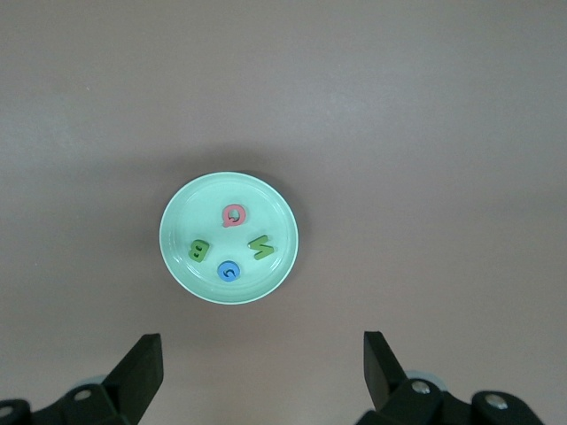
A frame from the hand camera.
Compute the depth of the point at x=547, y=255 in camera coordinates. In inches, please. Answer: 20.9in
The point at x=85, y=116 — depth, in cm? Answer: 47.3cm
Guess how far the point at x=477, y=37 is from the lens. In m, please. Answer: 0.458m
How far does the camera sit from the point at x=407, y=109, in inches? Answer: 18.8in
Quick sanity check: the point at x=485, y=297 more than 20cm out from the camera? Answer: yes
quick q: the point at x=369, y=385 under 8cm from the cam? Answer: no
